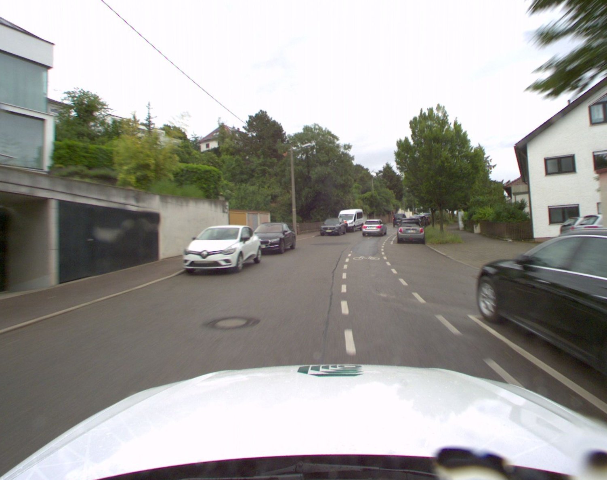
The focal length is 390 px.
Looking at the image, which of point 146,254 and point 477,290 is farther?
point 146,254

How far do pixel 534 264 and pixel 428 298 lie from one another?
3277mm

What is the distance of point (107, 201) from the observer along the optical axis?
42.4 feet

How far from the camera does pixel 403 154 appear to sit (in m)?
25.2

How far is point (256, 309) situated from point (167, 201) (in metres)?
11.2

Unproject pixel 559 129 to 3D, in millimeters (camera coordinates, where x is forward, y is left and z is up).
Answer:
(20324, -14004, 5948)

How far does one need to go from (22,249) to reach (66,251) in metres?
1.23

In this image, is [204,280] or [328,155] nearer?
[204,280]

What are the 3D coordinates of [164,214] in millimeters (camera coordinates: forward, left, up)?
(16689, 5749, 1091)

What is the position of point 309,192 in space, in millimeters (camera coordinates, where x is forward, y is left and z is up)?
(46519, -858, 5578)

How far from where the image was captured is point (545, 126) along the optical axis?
2039 cm

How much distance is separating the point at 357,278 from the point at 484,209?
987 inches

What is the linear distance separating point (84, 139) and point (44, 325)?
61.9m

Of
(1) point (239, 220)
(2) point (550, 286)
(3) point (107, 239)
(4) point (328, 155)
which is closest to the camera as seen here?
(2) point (550, 286)

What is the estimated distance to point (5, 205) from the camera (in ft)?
35.8

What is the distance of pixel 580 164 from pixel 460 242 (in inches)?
294

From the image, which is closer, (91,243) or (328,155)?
(91,243)

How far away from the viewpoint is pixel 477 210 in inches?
1249

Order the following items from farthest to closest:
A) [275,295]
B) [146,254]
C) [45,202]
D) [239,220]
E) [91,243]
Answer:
[239,220]
[146,254]
[91,243]
[45,202]
[275,295]

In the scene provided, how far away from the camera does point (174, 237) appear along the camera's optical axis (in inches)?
688

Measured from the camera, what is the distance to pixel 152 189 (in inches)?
747

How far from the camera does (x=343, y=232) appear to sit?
125 feet

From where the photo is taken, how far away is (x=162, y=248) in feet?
54.0
